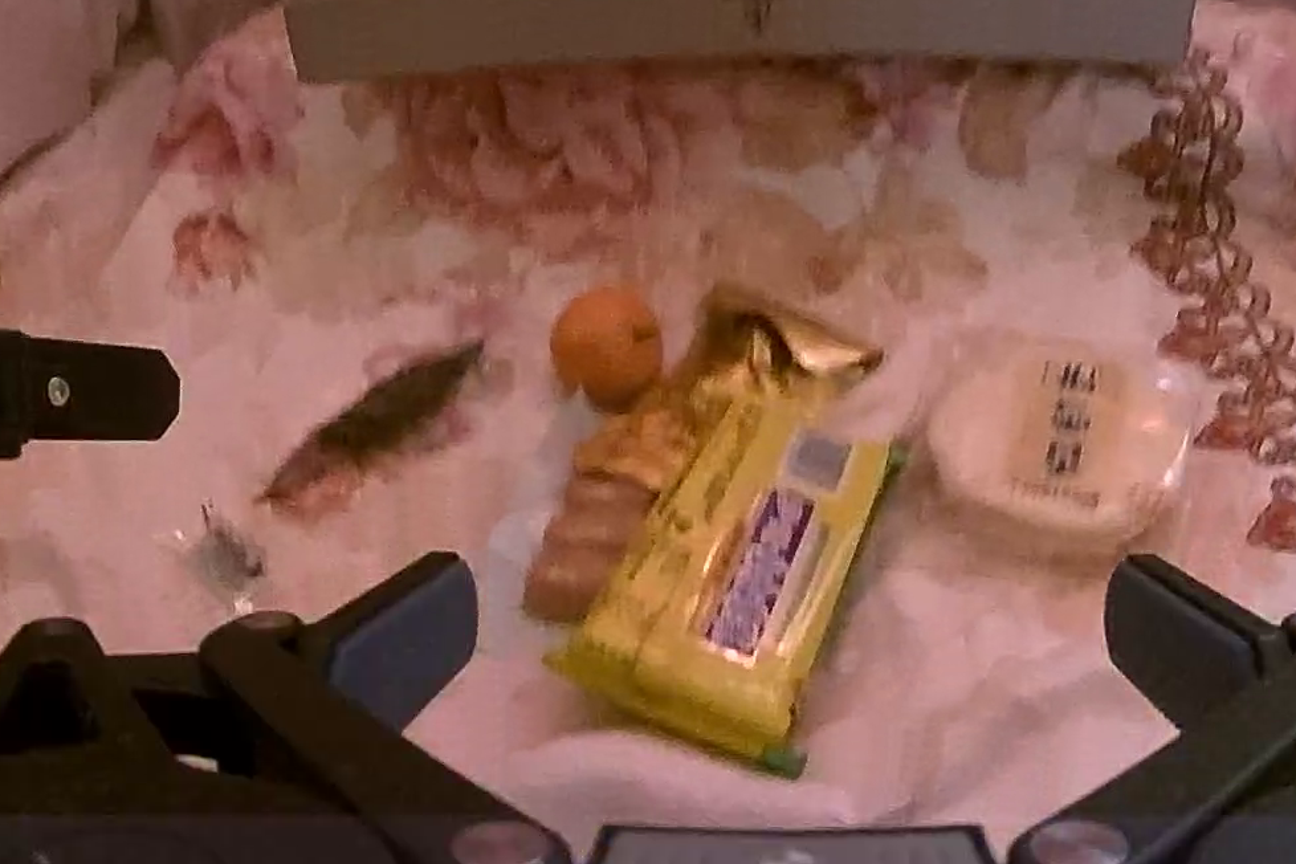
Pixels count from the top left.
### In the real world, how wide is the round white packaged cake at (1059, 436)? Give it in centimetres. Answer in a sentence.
The real width of the round white packaged cake at (1059, 436) is roughly 7.1 centimetres.

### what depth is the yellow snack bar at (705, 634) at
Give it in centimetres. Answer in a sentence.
Measured from the camera, the yellow snack bar at (705, 634) is 20.5 centimetres away.

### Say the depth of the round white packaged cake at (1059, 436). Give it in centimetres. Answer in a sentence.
In camera coordinates, the round white packaged cake at (1059, 436) has a depth of 25.6 centimetres.

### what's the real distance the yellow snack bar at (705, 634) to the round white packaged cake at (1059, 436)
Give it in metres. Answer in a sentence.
The distance of the yellow snack bar at (705, 634) from the round white packaged cake at (1059, 436) is about 0.110 metres.

